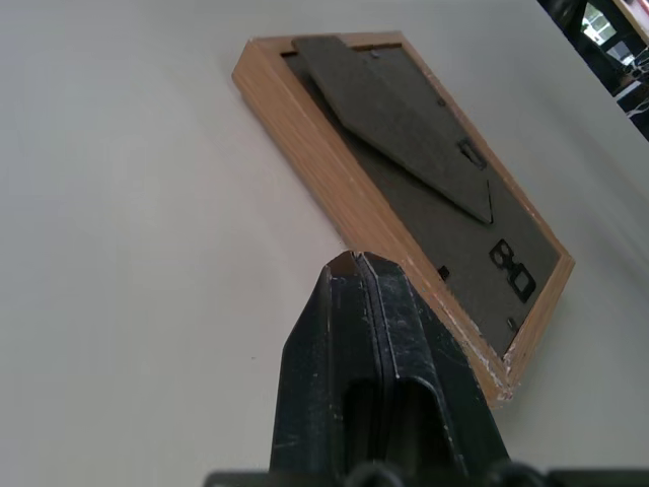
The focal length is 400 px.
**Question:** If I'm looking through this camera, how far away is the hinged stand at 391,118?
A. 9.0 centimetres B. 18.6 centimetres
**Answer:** B

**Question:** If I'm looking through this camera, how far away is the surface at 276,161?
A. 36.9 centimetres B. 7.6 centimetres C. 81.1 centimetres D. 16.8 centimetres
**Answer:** D

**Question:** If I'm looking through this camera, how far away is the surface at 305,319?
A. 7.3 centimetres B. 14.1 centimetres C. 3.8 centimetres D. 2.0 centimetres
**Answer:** A

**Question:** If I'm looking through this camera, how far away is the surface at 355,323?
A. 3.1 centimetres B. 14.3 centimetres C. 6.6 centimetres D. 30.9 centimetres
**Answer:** C

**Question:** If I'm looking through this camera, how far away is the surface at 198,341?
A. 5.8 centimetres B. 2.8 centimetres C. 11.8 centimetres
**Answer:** C

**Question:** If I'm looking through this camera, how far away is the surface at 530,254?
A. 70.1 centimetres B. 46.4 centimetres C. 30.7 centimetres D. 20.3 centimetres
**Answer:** D

